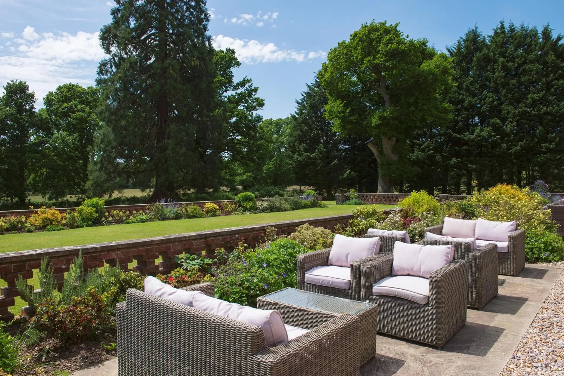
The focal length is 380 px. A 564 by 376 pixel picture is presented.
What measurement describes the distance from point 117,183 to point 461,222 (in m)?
20.0

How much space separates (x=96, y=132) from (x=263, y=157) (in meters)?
11.9

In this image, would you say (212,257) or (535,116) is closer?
(212,257)

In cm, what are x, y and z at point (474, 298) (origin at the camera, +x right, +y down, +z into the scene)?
(242, 139, 477)

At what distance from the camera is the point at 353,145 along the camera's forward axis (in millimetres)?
33219

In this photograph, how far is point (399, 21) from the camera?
1035 inches

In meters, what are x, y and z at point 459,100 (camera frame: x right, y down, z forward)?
(13.73, -6.74, 29.36)

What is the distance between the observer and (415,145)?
30375 millimetres

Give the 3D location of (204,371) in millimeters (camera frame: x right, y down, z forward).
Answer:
(-481, 1138, 2350)

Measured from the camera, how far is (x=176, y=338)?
2.49 meters

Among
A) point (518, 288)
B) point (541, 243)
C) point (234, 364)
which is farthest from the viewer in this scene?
point (541, 243)

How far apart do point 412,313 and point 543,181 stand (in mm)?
23561

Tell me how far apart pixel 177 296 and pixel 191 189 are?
83.4ft

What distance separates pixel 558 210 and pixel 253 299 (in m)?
9.09

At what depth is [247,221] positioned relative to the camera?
45.0 feet

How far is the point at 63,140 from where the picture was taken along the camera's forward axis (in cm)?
2711

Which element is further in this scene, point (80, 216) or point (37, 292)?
point (80, 216)

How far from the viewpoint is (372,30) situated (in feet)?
85.3

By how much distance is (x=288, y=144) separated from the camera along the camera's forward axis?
3359 cm

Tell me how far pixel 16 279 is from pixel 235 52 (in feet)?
99.7

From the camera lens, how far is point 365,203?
22.9 metres

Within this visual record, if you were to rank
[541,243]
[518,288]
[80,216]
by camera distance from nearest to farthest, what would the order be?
[518,288], [541,243], [80,216]

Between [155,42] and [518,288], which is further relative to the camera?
[155,42]
